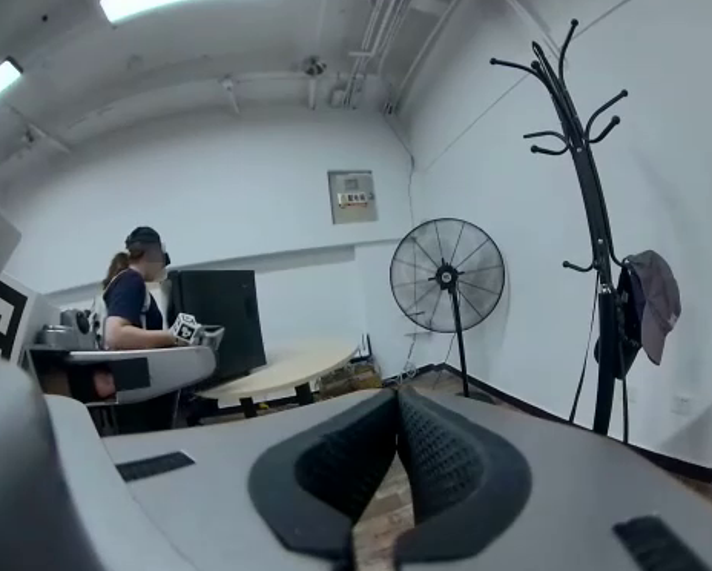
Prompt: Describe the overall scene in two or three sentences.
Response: The view is of an indoor room with pale walls and exposed pipes along the ceiling, seen past a gripper in the foreground. A person stands on the left near a dark cabinet and a table, holding a device with a patterned marker on it. A large fan and a coat rack with a cap hanging from it stand on the right.

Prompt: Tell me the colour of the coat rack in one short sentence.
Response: The coat rack is black.

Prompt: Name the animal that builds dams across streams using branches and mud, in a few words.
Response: The beaver.

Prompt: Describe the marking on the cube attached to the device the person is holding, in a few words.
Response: Black-and-white square marker patterns.

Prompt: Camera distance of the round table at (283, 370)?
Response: 3.8 ft.

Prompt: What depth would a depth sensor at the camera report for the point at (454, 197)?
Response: 6.6 ft.

